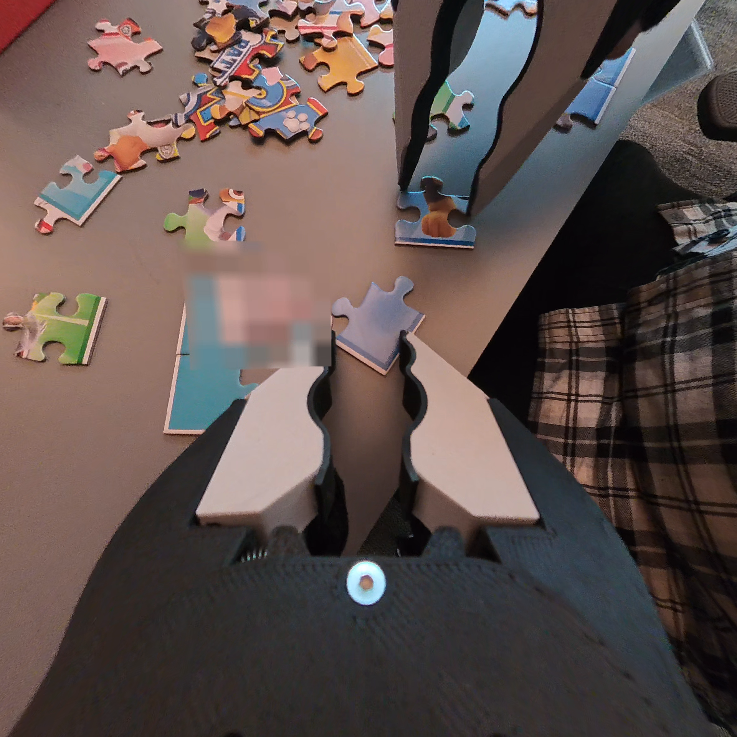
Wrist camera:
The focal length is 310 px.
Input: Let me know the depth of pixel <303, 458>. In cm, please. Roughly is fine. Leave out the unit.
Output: 7
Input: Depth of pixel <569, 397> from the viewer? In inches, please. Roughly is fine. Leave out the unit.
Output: 10
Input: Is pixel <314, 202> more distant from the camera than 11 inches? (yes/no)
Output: No.
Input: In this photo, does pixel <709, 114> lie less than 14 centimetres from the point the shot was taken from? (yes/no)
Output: No.
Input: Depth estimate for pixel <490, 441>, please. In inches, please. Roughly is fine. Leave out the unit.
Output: 3
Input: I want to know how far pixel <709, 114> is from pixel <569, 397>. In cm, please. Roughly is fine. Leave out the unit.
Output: 33
